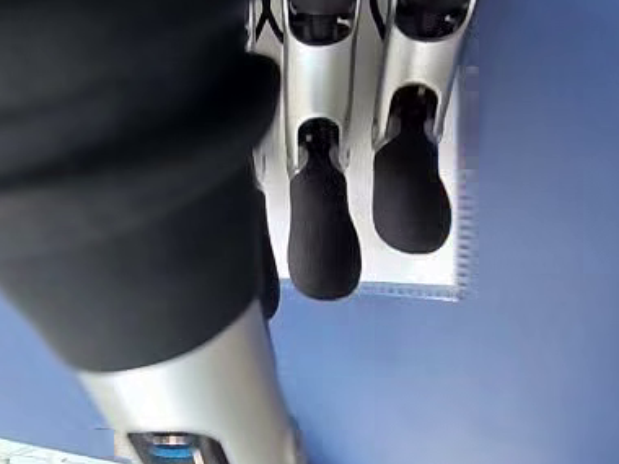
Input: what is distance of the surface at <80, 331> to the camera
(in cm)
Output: 5.8 cm.
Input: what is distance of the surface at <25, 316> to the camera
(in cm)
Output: 5.8 cm.
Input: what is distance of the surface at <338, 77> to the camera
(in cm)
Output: 13.3 cm.
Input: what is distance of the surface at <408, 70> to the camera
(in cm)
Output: 12.7 cm.
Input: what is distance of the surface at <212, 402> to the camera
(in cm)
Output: 7.1 cm.
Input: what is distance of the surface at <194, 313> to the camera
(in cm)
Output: 6.1 cm.
